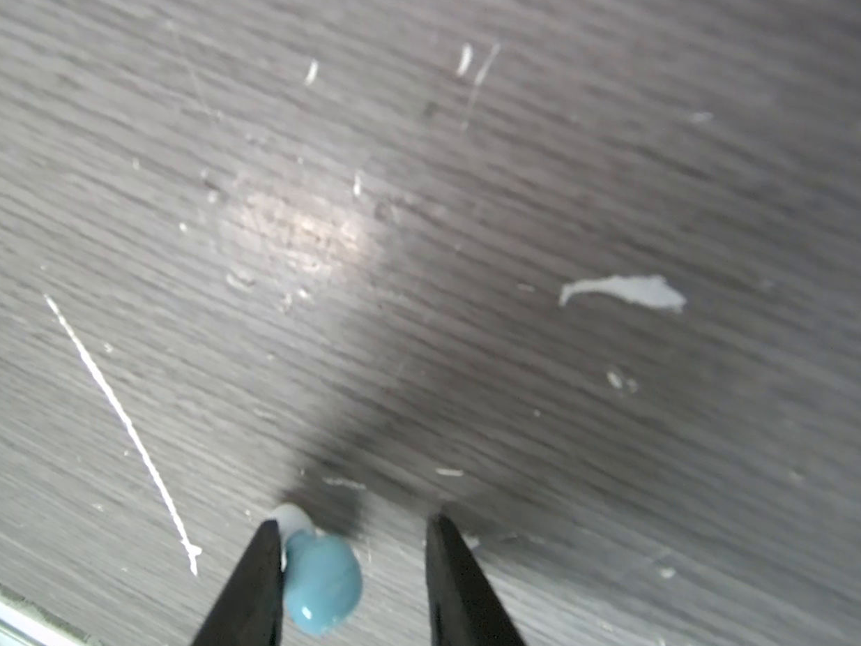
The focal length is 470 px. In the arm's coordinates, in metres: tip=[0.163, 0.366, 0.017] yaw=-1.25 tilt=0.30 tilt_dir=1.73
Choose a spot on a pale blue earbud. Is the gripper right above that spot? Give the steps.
Pale blue earbud: at (321, 584)
Going straight down, the gripper lands at: (366, 541)
Offset right in the picture ≈ -0.005 m
Offset up in the picture ≈ 0.001 m
Picture right, in the arm's axes = (cos(yaw), sin(yaw)) = (cos(-1.25), sin(-1.25)) = (0.315, -0.949)
Picture up, in the arm's axes = (-sin(yaw), cos(yaw)) = (0.949, 0.315)
Move = offset right × picture right + offset up × picture up = -0.005 × (0.315, -0.949) + 0.001 × (0.949, 0.315) = (-0.001, 0.005) m
Goal = tip + move = (0.163, 0.366) + (-0.001, 0.005) = (0.162, 0.371) m
Distance to move = √((-0.001)² + 0.005²) = 0.005 m
Lined up (within 0.02 m)? 0.005 < 0.02, so yes
